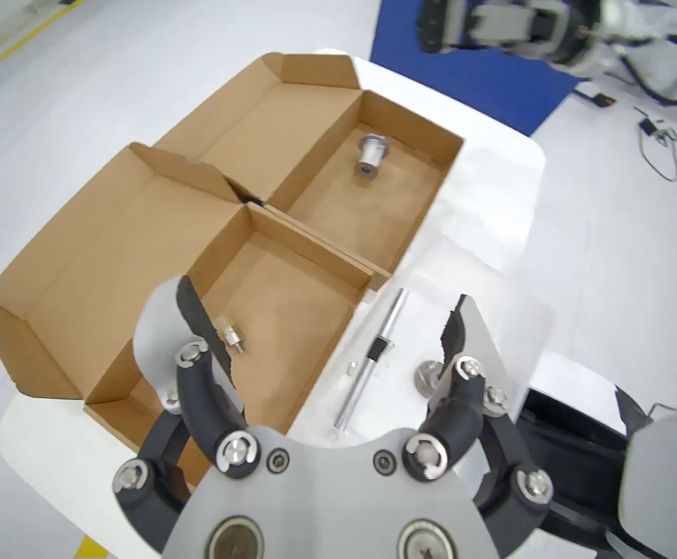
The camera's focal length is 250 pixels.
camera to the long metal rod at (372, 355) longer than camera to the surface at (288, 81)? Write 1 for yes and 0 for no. 0
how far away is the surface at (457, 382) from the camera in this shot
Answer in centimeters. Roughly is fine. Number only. 8
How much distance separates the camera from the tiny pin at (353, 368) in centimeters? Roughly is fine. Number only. 37
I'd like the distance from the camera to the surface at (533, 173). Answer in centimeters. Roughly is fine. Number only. 53
